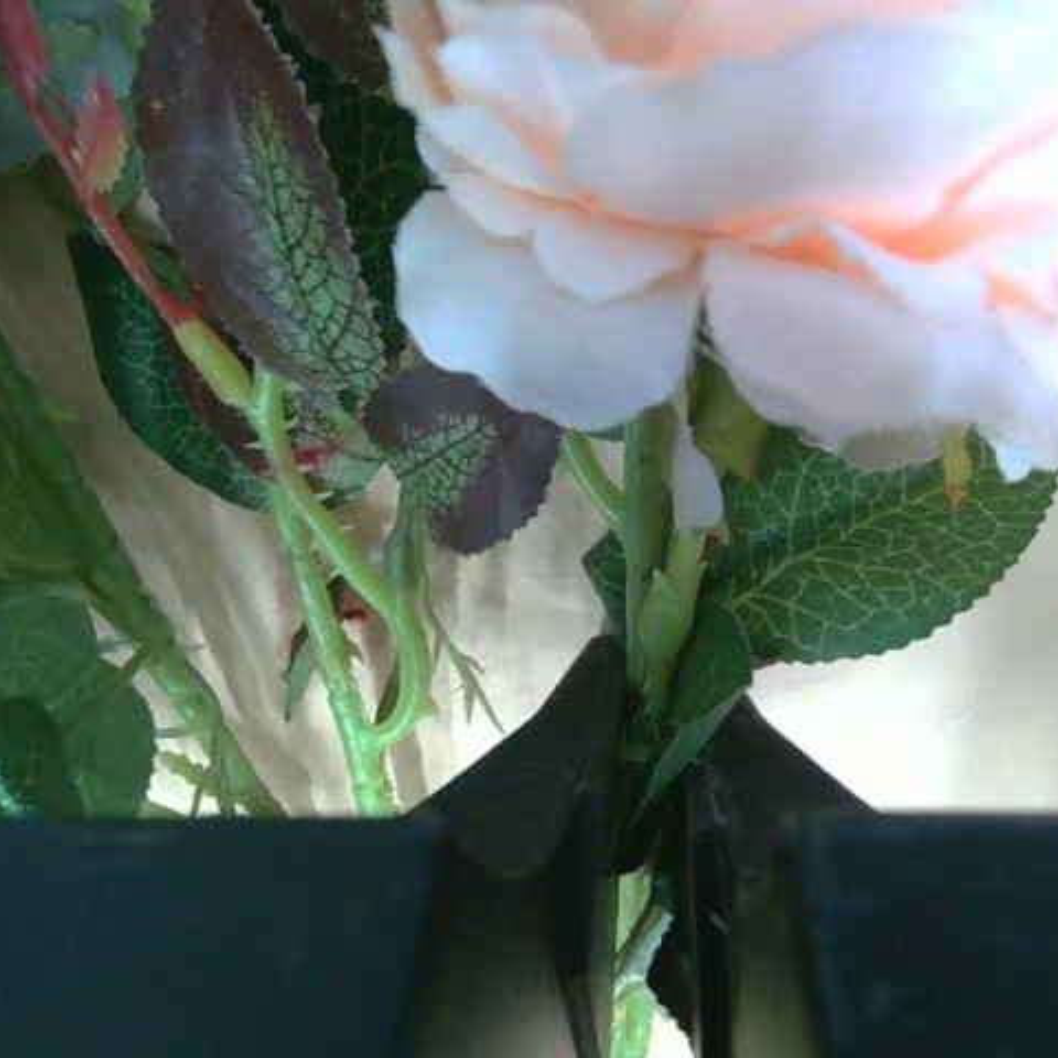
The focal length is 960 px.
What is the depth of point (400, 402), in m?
0.083
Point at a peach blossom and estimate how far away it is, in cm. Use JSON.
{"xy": [909, 186], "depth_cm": 7.2}
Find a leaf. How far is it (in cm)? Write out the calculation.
Position in the image: (468, 446)
Opposite edges: (417, 368), (524, 524)
Size in the image = √((524 − 417)² + (524 − 368)²) = 189 px
Physical size ≈ 1.6 cm
Distance from the camera = focal length × physical size / size in the image = 960 × 1.6 / 189 = 8.1 cm
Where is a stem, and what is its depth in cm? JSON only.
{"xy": [618, 501], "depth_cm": 11.0}
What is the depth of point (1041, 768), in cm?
14.9
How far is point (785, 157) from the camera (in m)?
0.069
